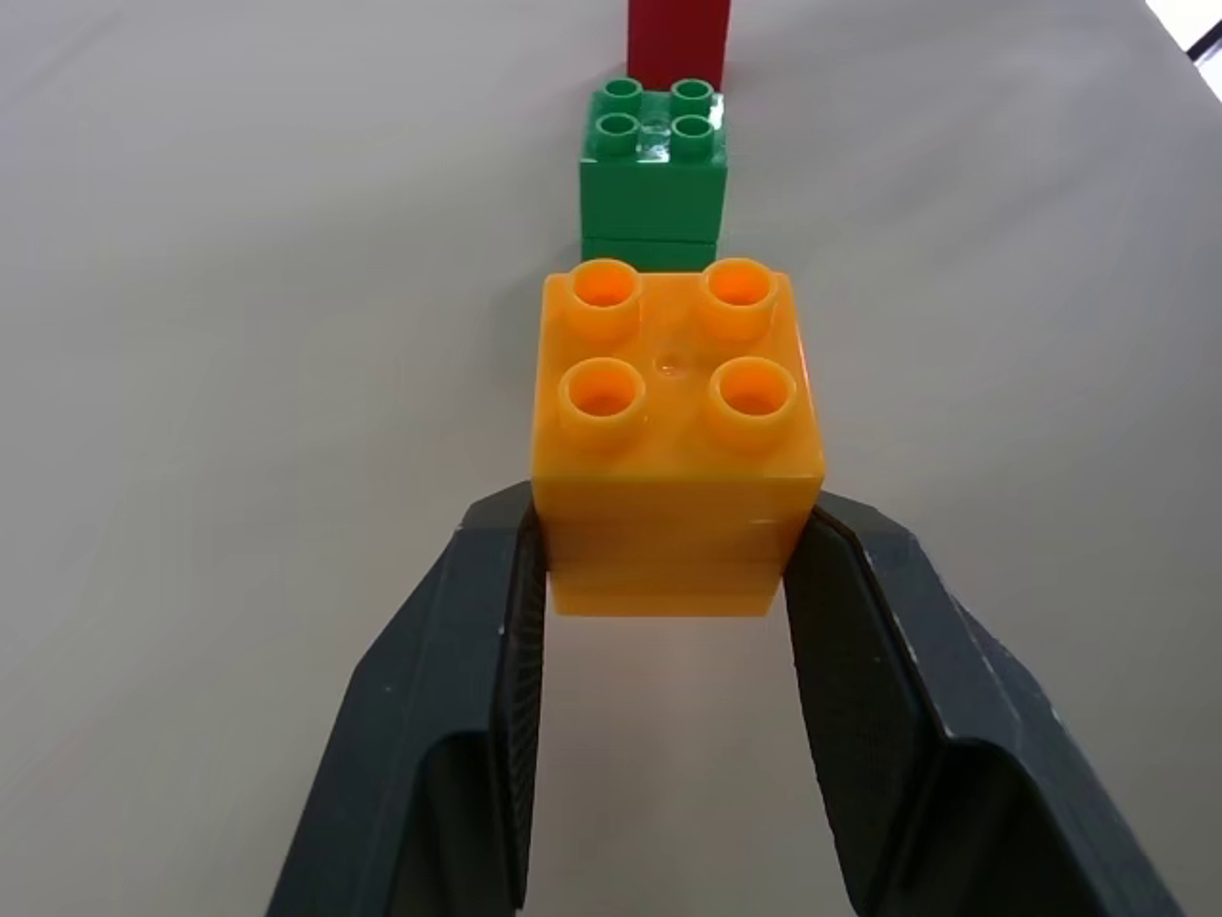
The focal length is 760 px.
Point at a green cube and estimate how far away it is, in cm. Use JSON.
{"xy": [655, 170], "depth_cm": 17.1}
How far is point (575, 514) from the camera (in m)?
0.088
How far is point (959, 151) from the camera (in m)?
0.232
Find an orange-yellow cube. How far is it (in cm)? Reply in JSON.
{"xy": [674, 438], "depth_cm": 8.5}
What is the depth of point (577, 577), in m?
0.098
